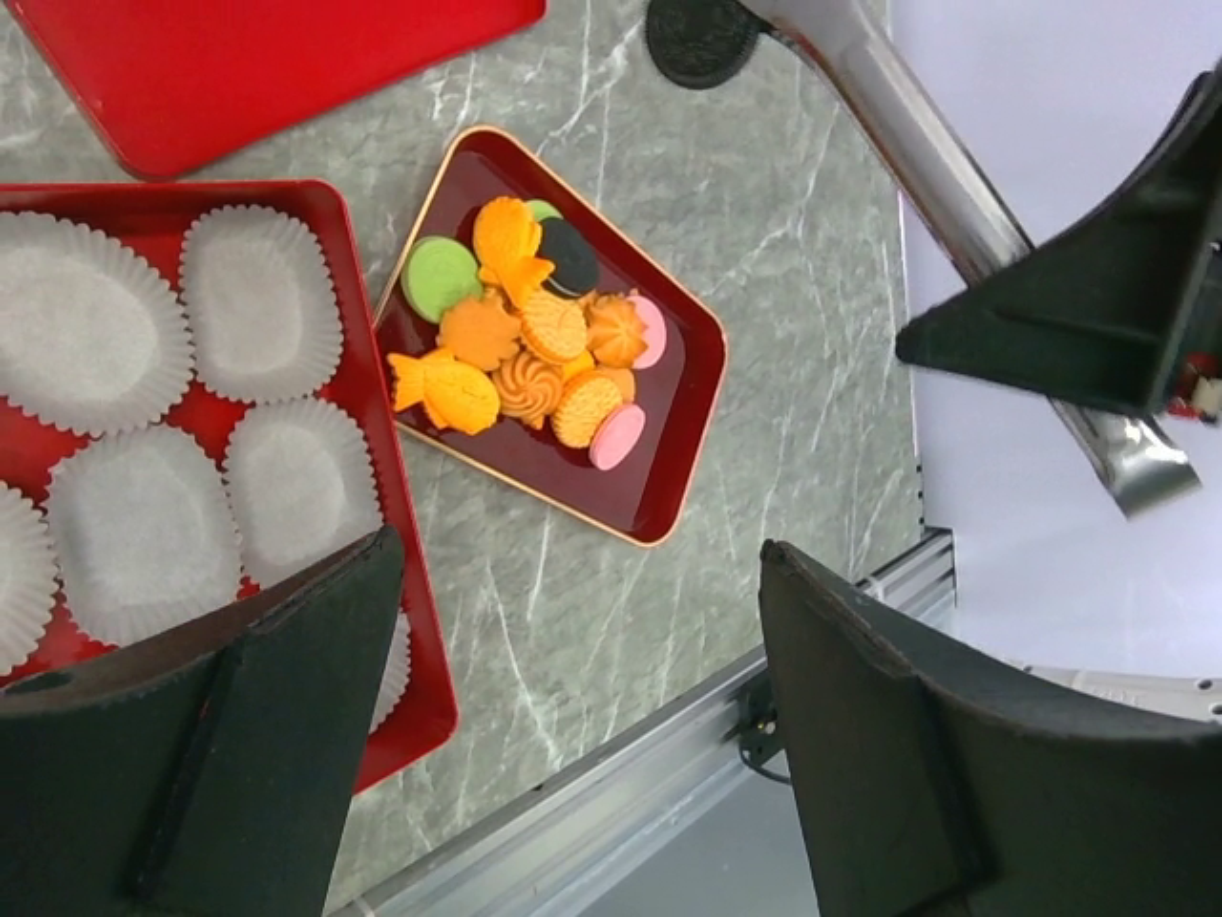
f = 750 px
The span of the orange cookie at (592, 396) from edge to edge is 1.7 inches.
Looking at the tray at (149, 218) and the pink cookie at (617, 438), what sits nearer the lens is the tray.
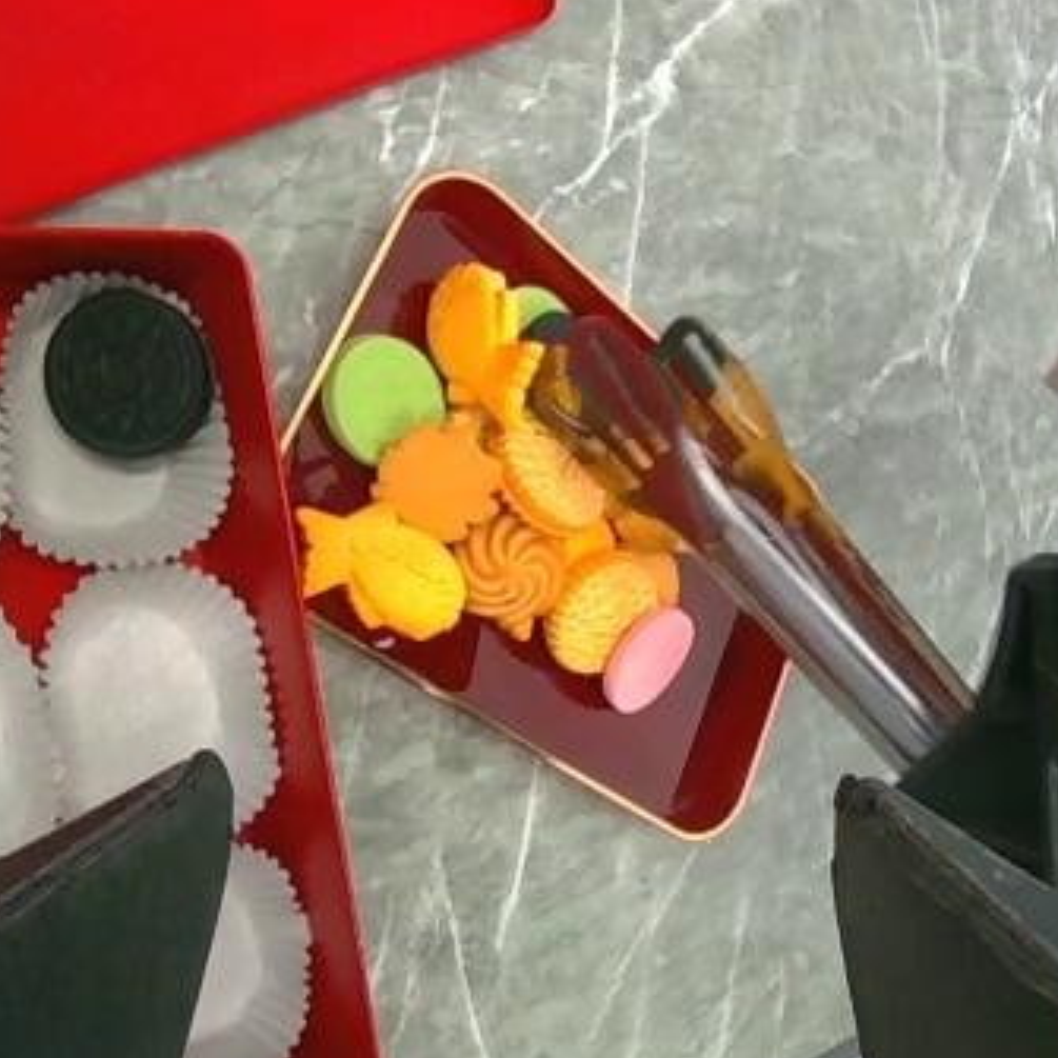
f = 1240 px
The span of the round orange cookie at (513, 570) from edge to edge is 1.5 inches.
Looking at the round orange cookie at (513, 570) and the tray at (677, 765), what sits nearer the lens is the round orange cookie.
